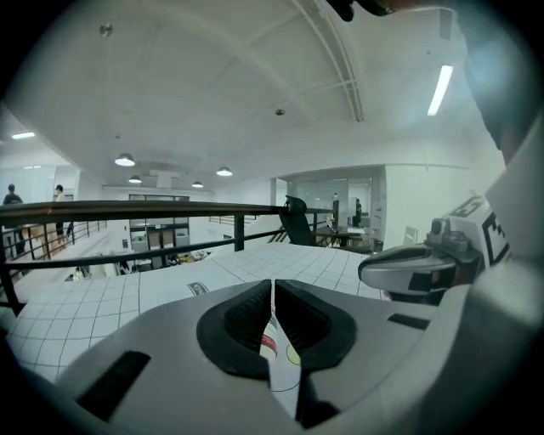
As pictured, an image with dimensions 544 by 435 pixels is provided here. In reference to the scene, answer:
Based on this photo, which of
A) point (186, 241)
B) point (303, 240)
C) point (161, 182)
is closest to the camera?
point (303, 240)

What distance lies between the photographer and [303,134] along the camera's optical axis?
3368mm

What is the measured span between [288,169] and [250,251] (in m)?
3.641

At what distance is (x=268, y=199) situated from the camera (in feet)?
15.008

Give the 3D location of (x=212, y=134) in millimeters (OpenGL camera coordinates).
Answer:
(-1827, 2526, -3330)

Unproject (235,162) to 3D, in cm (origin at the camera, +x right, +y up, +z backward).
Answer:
(-158.4, 229.1, -505.3)

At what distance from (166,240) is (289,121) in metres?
7.827

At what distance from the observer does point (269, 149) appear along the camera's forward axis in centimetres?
406.1

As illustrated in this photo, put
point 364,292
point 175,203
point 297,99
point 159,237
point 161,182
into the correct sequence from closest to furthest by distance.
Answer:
point 364,292
point 175,203
point 297,99
point 161,182
point 159,237

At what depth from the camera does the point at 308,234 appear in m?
1.171

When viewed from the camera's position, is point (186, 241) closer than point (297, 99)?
No

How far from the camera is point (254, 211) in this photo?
0.902 metres

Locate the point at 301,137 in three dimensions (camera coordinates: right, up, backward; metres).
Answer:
(0.850, 2.378, -3.414)

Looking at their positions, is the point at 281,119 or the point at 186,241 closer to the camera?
the point at 281,119

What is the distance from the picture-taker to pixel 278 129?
3.405 metres

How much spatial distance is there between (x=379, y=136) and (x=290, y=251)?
11.938ft

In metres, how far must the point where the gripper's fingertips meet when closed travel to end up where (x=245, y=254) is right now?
0.546

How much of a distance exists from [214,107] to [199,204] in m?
3.240

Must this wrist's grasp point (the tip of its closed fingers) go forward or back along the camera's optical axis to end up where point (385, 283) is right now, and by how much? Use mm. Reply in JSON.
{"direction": "back", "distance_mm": 23}

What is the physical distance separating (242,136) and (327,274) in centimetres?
439.2

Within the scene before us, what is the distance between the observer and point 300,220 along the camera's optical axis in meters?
1.165

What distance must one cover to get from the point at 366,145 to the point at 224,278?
12.402 feet

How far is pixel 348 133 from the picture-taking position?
270.4 cm

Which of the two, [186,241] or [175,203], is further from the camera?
[186,241]

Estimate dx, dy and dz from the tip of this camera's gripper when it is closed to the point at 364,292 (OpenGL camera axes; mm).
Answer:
(258, -167, -185)

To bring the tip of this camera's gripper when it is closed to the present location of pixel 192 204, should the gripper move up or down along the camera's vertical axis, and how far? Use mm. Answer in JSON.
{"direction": "up", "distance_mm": 118}

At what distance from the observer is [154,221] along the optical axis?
5.356m
